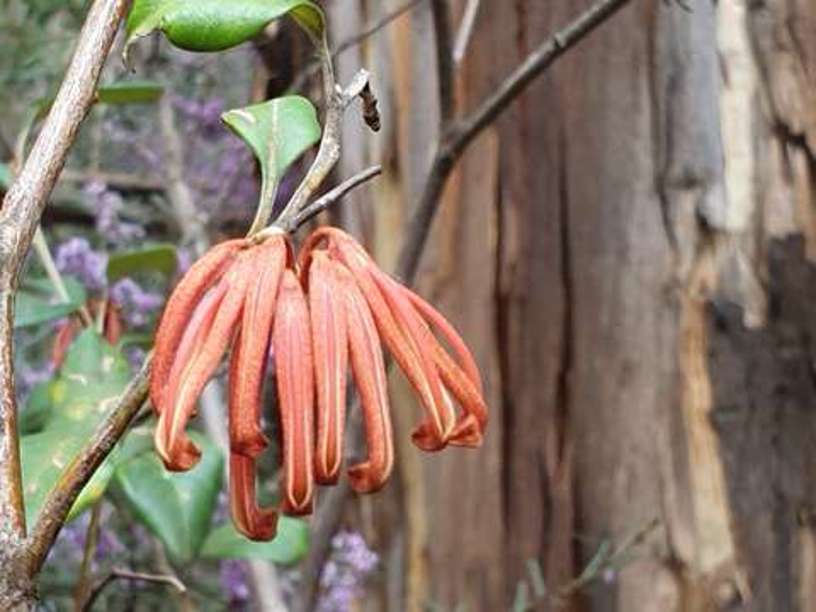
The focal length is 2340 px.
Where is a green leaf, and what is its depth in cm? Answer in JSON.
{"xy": [73, 420], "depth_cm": 32.5}
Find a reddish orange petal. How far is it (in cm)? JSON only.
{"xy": [294, 395], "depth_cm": 22.0}
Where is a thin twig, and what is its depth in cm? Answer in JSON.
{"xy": [84, 468], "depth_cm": 21.6}
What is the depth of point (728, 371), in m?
0.460
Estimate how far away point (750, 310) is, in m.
0.457
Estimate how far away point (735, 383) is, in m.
0.460
